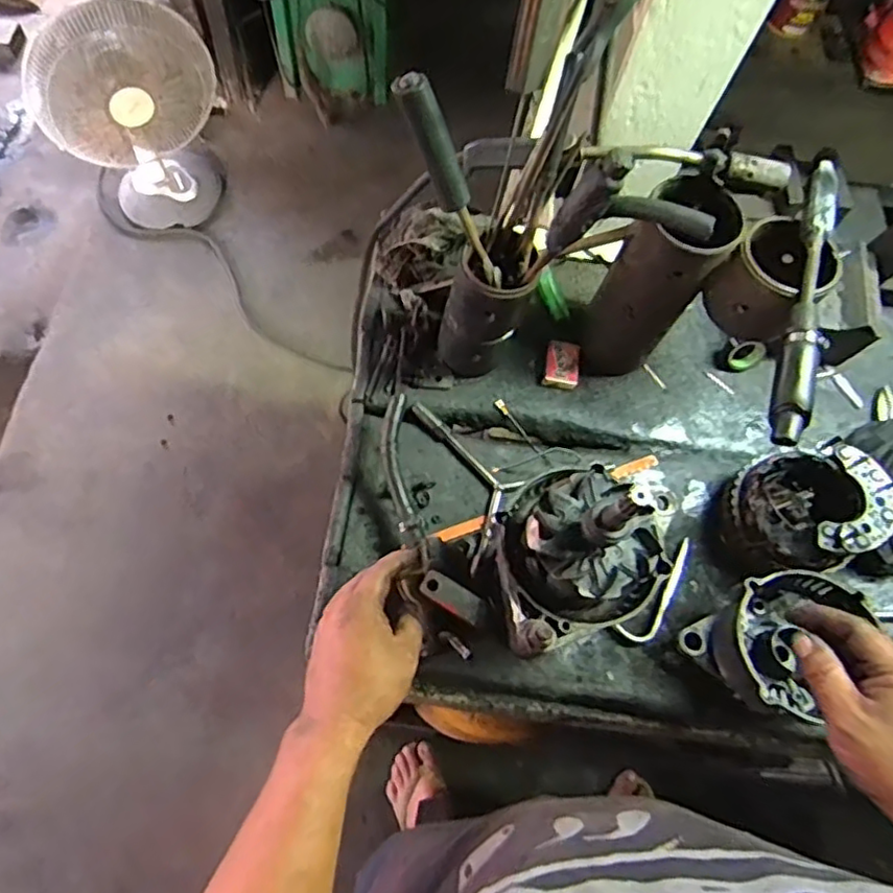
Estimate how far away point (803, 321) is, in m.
0.547
